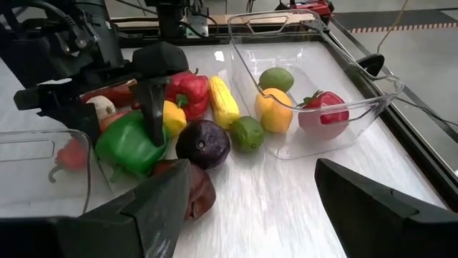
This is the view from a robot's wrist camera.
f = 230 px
From the lemon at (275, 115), the jaws are off to the left as seen in the photo.
To avoid the yellow corn, the gripper should sidestep right.
